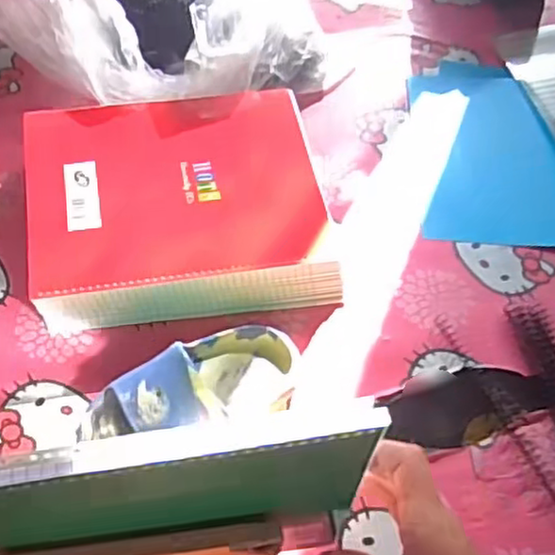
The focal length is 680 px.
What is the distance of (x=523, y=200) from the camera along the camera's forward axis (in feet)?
2.183

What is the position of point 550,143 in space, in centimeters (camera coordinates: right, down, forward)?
(27.5, -13.6, 70.6)

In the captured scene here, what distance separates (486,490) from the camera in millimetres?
517

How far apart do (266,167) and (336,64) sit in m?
0.209

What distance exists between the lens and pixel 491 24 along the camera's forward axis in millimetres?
808

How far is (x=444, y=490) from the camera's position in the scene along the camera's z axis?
516 millimetres

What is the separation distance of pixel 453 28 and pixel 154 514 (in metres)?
0.644

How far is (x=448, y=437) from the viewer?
1.767 feet

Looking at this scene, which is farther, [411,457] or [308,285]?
[308,285]

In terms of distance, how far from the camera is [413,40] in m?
0.782

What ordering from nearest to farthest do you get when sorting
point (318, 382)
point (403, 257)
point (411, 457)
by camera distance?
1. point (411, 457)
2. point (318, 382)
3. point (403, 257)

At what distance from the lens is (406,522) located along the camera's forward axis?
1.296 ft

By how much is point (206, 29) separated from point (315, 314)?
28.8 cm

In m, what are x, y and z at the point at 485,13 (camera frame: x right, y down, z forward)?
(0.246, -0.313, 0.821)

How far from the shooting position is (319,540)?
48.4 centimetres

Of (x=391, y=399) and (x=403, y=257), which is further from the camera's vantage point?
(x=403, y=257)

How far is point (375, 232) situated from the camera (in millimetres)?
637

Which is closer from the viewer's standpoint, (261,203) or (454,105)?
(261,203)

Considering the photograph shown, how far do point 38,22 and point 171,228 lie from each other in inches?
11.30

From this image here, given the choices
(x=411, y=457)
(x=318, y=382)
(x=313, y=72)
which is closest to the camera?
(x=411, y=457)

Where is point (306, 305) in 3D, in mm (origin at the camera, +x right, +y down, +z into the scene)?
(24, 24, 584)

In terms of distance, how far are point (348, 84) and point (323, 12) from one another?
0.126 meters

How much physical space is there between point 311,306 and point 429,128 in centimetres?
25.0
